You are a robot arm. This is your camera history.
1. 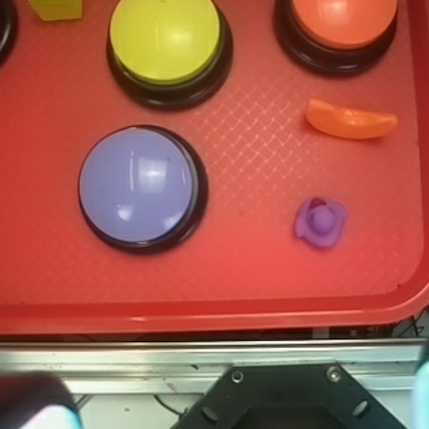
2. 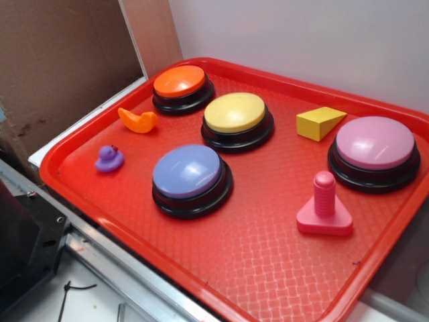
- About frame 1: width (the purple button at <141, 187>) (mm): 81
